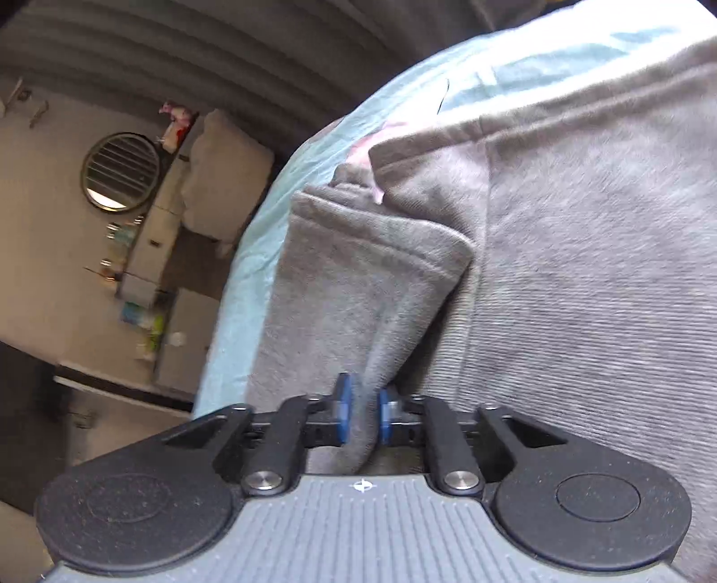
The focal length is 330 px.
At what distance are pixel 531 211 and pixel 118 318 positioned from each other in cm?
171.8

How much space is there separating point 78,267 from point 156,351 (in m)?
0.634

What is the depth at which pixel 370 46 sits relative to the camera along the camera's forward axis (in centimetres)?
76.0

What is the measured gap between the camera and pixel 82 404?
1195 millimetres

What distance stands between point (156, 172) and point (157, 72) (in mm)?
563

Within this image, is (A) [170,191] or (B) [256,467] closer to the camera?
(B) [256,467]

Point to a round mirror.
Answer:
[120, 170]

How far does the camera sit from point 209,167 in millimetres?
961

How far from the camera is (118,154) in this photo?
1257 millimetres

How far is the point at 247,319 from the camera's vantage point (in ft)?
1.135

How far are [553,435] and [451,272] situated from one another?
0.083 meters

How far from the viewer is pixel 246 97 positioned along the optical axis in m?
1.109

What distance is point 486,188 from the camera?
0.143m

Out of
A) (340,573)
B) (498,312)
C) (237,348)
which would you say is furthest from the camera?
(237,348)

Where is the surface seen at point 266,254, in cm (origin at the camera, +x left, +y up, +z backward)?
(10.6, 5.8, -35.5)

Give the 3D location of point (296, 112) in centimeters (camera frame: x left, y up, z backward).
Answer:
(27.1, 78.8, -117.3)

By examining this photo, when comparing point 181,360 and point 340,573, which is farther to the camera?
point 181,360

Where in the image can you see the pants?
[358,305]

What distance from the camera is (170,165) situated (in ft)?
3.743
